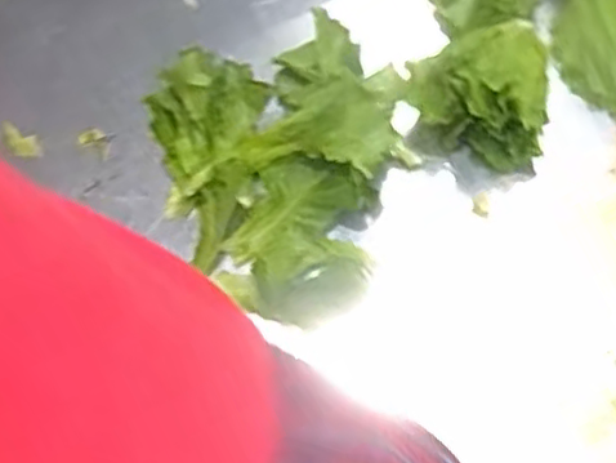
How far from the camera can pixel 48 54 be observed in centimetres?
61.6

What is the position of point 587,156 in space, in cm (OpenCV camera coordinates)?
(20.0, -5.3, 56.0)

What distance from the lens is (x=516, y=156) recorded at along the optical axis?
542 mm

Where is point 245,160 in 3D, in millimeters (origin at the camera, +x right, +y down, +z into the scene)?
(-39, -45, 547)

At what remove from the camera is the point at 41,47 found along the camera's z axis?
62.0 cm

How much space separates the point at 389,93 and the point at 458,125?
0.056 metres

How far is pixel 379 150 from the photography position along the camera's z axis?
50.8 cm

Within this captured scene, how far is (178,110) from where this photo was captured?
56.7cm

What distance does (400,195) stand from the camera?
62.6 centimetres

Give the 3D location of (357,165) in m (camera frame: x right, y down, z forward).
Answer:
(0.033, -0.040, 0.509)

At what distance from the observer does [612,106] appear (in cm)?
56.1

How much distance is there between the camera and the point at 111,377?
0.156m

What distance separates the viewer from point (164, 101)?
1.849 ft
